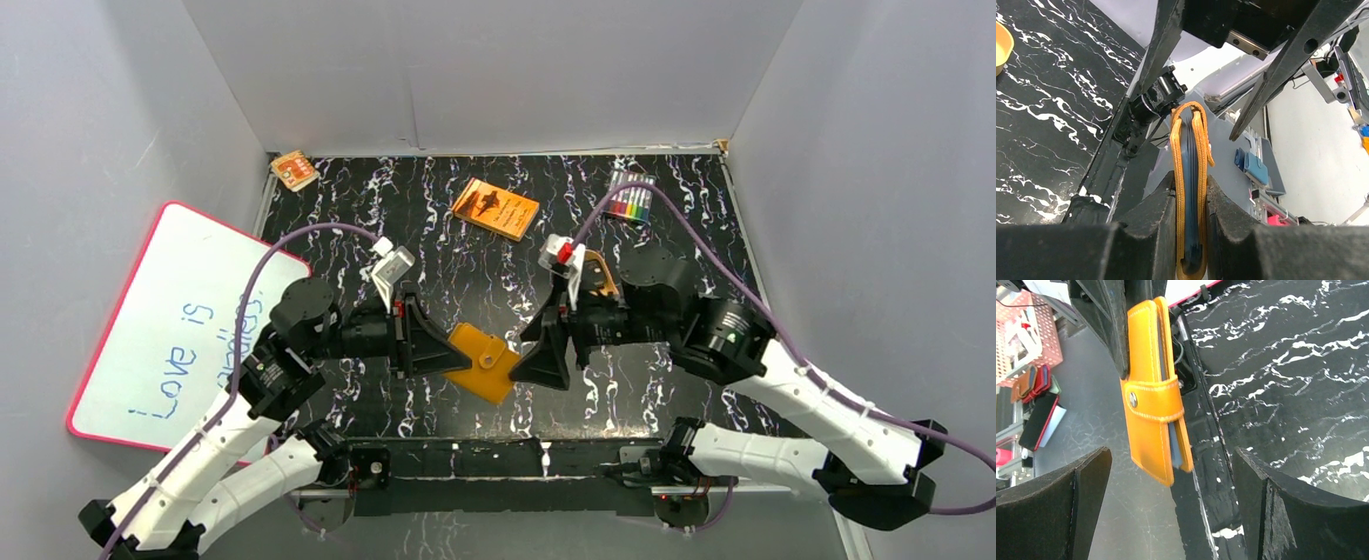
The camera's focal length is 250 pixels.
Question: Find the depth of the point at (1225, 107). (in inches) Return JSON.
Answer: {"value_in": 33.4}

Question: Find the depth of the wallet at pixel (1190, 164). (in inches) Return JSON.
Answer: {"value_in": 4.3}

Question: Which is the more distant of the point at (1226, 179) and the point at (1027, 124)? Return JSON.
Answer: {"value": "point at (1226, 179)"}

Question: Does the point at (1312, 122) lie beyond 200 inches of the camera? Return JSON.
Answer: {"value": false}

Question: Camera-to-point at (1163, 191) range in inches? Return JSON.
Answer: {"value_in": 4.0}

Question: Distance from the wallet at pixel (1190, 164) to the point at (1225, 107) in inches? Return JSON.
Answer: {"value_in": 30.0}

Question: i need the depth for the point at (998, 110)
(in inches) Return JSON.
Answer: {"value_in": 15.7}

Question: Need depth of the point at (1031, 26) from the camera. (in inches) Return JSON.
Answer: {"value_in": 19.9}

